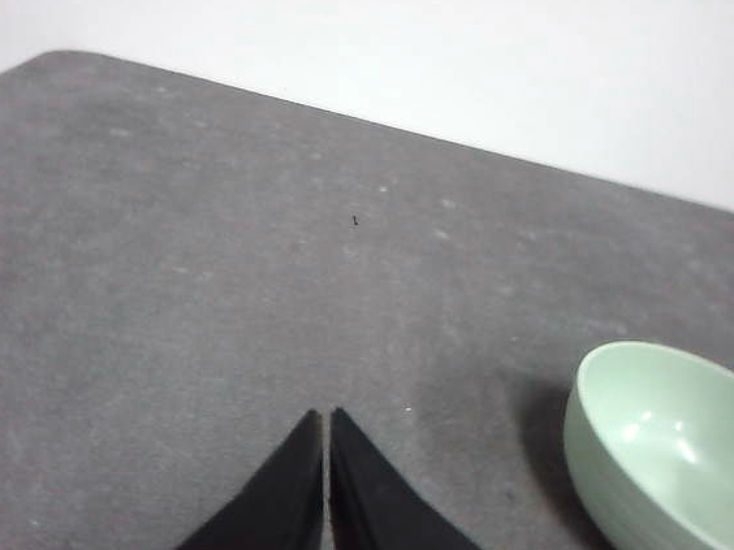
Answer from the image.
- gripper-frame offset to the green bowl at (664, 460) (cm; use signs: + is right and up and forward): [17.4, -12.2, 15.2]
